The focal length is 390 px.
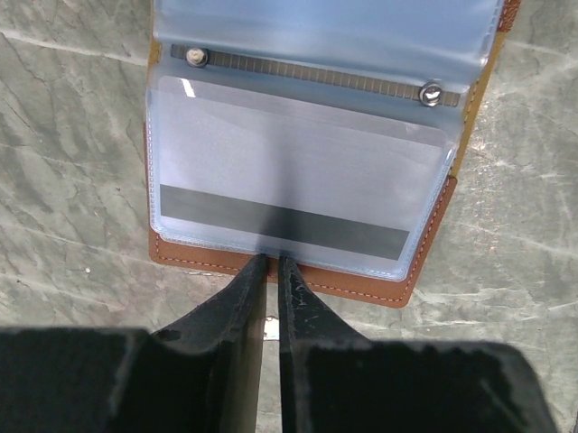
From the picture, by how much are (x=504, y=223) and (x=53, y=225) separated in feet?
0.575

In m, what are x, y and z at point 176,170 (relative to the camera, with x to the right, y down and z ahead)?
(-0.037, -0.015, 0.127)

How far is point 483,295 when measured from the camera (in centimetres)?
15.2

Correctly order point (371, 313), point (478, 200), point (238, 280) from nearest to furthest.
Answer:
point (238, 280) → point (478, 200) → point (371, 313)

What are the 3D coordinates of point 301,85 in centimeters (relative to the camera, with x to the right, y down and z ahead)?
(0.4, -3.9, 11.6)

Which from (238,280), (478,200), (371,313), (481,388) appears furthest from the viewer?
(371,313)

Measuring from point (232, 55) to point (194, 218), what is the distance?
55 mm

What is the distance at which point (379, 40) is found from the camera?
107mm

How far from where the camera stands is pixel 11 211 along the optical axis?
0.158m

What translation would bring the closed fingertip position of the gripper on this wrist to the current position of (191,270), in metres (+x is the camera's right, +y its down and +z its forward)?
(-0.035, 0.004, 0.012)

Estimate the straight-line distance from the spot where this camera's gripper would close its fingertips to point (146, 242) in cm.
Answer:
5.3

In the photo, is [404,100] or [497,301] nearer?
[404,100]

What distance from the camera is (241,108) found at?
0.115 m

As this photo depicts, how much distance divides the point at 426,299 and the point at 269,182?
0.267ft

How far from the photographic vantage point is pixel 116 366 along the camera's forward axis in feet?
0.104

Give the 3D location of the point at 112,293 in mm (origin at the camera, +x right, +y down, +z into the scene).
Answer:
(-78, 34, 172)

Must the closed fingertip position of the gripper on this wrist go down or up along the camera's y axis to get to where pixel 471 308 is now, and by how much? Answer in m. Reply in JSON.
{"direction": "down", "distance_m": 0.019}

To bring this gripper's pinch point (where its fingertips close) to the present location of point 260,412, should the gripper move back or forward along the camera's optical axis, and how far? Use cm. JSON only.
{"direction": "forward", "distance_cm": 4.6}

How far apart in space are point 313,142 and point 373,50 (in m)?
0.030

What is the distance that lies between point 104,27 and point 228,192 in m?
0.066

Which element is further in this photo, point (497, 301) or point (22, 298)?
point (22, 298)

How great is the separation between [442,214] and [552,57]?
0.057 meters

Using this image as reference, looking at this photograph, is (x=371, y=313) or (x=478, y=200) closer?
(x=478, y=200)

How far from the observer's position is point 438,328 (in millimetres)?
161

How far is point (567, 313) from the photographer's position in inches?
5.98

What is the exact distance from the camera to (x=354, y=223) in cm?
13.1

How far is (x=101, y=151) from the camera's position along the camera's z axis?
0.468ft
